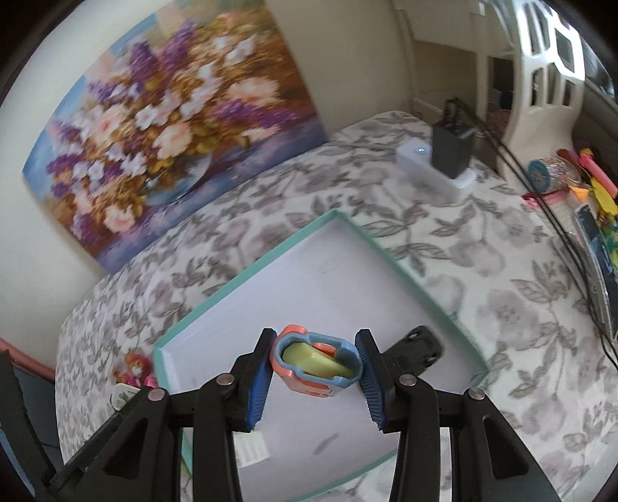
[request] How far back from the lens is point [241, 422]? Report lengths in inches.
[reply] 2.4 inches
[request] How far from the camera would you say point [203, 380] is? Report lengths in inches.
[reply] 9.4 inches
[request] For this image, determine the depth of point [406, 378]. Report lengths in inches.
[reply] 3.0 inches
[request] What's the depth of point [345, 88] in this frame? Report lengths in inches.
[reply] 15.0 inches
